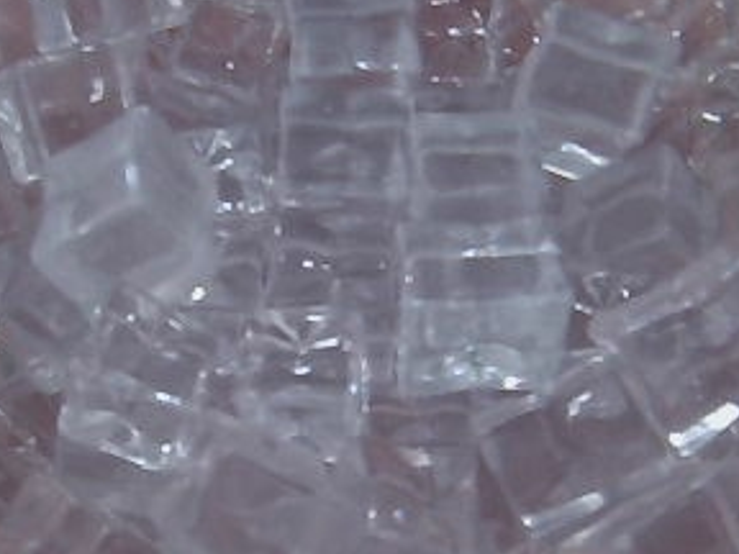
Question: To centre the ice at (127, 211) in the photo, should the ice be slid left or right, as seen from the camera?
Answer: right

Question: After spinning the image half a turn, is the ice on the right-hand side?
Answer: yes

